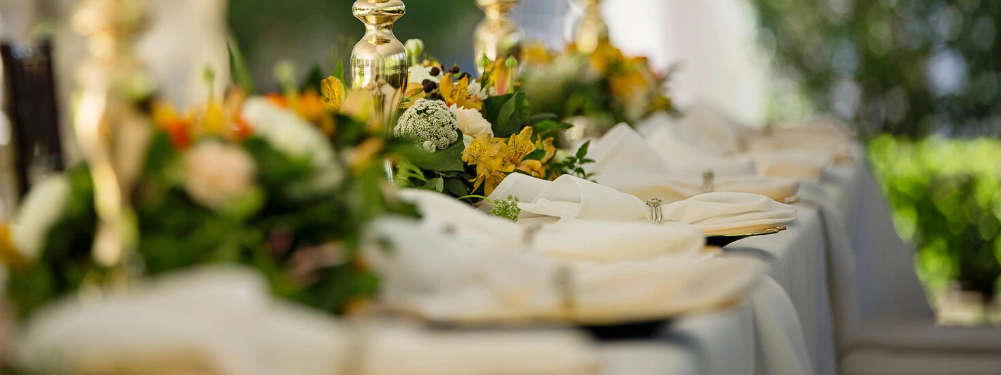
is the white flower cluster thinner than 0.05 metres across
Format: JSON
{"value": false}

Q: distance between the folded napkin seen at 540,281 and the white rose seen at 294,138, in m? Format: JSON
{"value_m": 0.24}

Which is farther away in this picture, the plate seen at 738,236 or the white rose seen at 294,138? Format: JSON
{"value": "plate"}

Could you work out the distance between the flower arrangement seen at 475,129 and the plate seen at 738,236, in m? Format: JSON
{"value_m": 0.37}

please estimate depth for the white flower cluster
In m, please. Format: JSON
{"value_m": 1.70}

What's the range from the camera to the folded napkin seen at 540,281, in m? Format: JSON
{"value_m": 1.19}

